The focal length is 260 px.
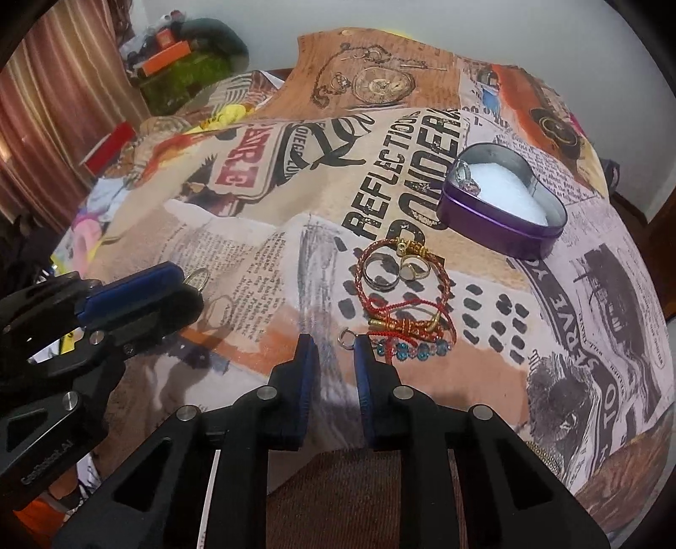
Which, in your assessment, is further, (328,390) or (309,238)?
(309,238)

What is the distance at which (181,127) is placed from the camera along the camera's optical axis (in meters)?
0.666

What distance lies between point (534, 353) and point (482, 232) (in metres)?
0.084

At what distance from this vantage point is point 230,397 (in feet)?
0.340

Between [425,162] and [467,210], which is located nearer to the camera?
[467,210]

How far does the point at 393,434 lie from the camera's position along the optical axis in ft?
0.203

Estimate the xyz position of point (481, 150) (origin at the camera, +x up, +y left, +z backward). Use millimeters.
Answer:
(107, -128, -172)

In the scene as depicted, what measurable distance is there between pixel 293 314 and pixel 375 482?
8.8 centimetres

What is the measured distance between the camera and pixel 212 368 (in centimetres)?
11.3

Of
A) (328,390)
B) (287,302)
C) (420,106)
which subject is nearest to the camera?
(328,390)

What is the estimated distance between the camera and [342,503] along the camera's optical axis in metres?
0.074

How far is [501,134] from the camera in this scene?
0.697 ft

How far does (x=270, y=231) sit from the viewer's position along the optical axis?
176 mm

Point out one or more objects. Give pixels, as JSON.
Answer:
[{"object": "small silver ring", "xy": [347, 339]}]

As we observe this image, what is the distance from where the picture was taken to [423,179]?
0.192 meters

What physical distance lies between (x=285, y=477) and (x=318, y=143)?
28.0cm

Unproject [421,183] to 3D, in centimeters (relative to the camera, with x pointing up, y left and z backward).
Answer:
(7.6, -7.4, -18.9)

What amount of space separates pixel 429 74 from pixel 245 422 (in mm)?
597
